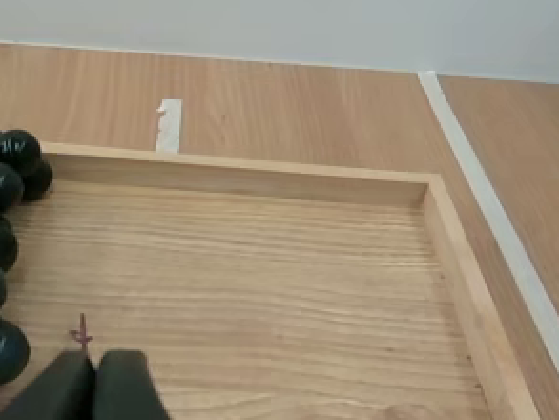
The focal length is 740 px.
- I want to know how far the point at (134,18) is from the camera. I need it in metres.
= 0.459
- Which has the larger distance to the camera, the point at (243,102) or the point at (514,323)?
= point at (243,102)
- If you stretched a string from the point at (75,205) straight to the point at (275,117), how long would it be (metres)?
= 0.145
